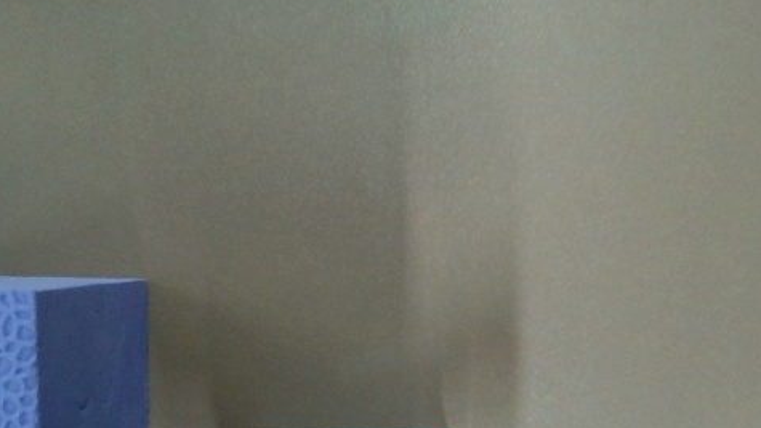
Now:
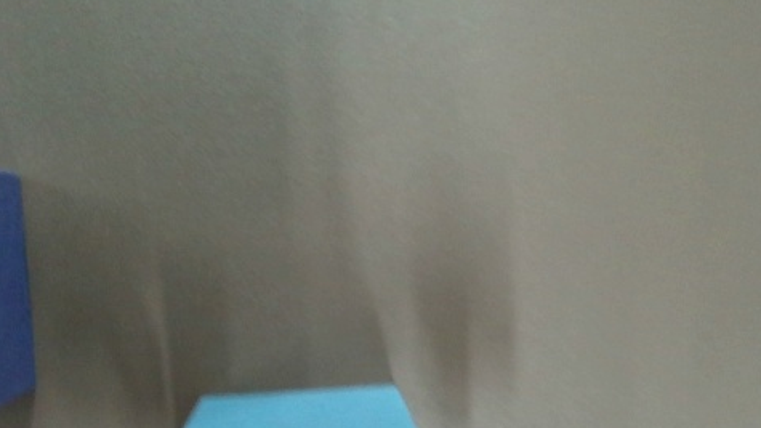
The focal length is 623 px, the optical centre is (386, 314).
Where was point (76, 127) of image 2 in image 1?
[201, 236]
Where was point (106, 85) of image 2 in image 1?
[232, 197]
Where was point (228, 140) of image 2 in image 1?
[345, 250]
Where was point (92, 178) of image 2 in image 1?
[213, 284]
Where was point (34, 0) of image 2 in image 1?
[172, 119]
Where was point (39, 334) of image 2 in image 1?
out of view
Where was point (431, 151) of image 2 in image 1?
[546, 263]
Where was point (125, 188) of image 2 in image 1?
[244, 294]
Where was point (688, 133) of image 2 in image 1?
out of view
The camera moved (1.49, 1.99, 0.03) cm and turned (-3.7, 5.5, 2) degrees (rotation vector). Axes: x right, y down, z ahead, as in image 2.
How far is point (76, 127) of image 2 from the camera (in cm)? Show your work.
Same point in image 1: (201, 236)
Lens distortion: small
Corrected for the turn = (201, 236) rotated by (3.7, -5.5, -2) degrees = (128, 199)
Shift in y = 199 - 127 = 72 px
Pixels from centre = 199 - 314 = -115 px
Depth = (focal length · move down - pixels from centre · move ahead) / shift = (623 · 1.99 - (-115) · 0.03) / 72 = (1239.77 - (-3.45)) / 72 = 1243.22 / 72 = 17.3 cm
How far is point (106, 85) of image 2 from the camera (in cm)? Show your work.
Same point in image 1: (232, 197)
Lens distortion: small
Corrected for the turn = (232, 197) rotated by (3.7, -5.5, -2) degrees = (159, 157)
Shift in y = 157 - 85 = 72 px
Pixels from centre = 157 - 314 = -157 px
Depth = (focal length · move down - pixels from centre · move ahead) / shift = (623 · 1.99 - (-157) · 0.03) / 72 = (1239.77 - (-4.71)) / 72 = 1244.48 / 72 = 17.3 cm
